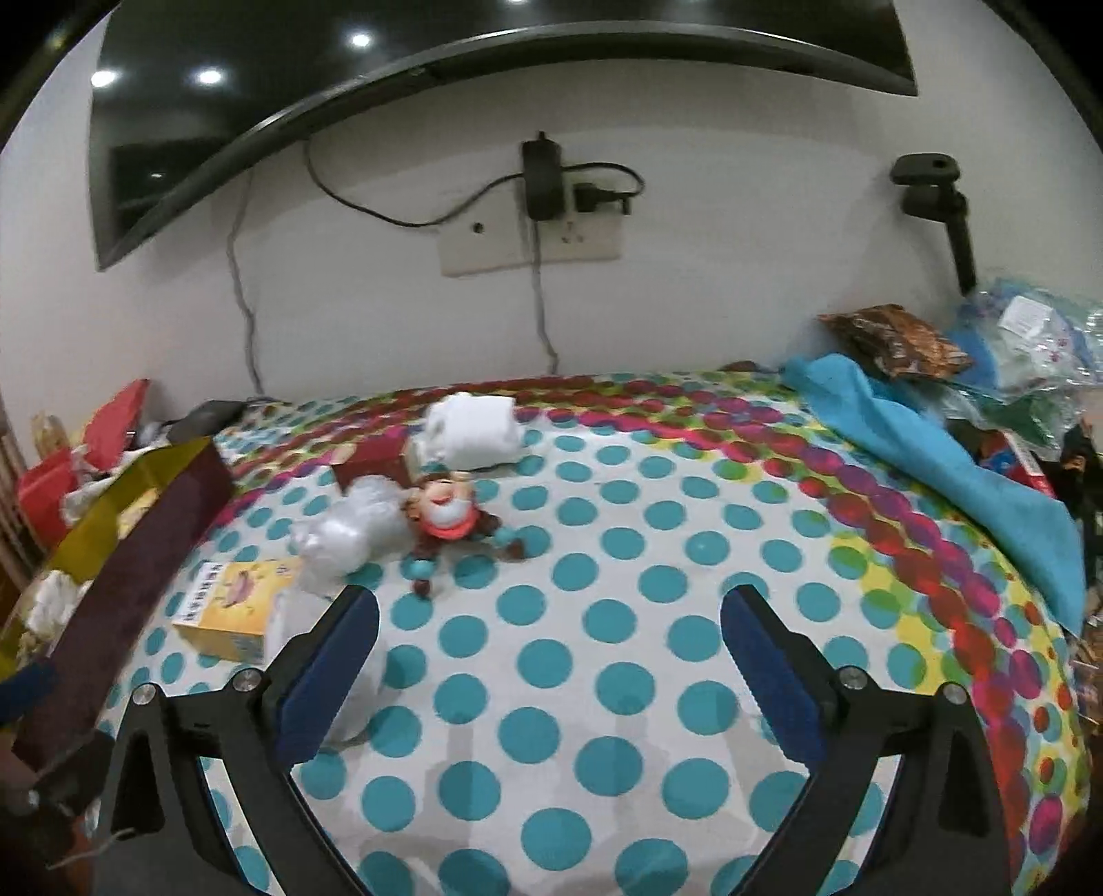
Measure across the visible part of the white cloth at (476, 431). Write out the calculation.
True size ≈ 7.2 cm
Endpoints: (422, 431), (523, 431)
Apparent size = 523 - 422 = 101 px
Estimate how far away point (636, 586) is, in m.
0.197
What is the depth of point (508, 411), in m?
0.288
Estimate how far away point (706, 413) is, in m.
0.331
